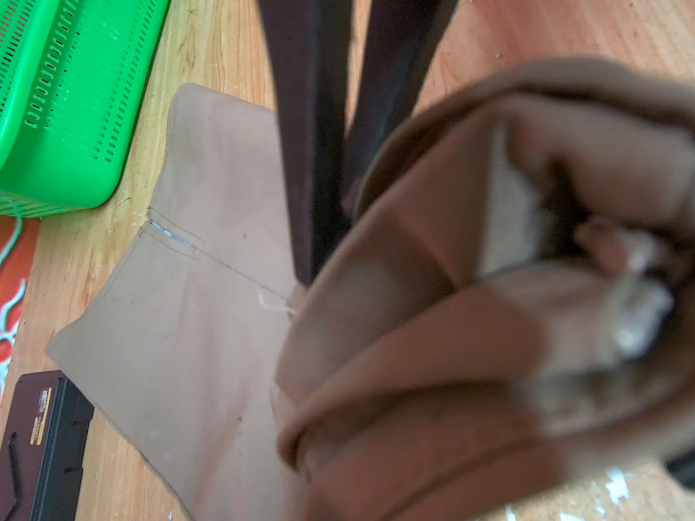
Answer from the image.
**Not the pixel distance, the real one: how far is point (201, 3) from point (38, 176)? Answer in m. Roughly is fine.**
About 0.22 meters

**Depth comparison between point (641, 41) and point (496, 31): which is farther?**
Point (496, 31)

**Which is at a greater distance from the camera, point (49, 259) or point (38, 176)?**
Point (49, 259)

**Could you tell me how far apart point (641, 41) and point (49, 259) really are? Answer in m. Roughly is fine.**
About 0.55 meters

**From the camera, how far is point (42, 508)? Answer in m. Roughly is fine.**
About 0.26 meters

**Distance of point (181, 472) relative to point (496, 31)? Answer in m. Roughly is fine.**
About 0.30 meters

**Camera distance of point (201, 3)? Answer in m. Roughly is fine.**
About 0.37 meters

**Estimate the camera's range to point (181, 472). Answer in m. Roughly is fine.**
About 0.22 meters

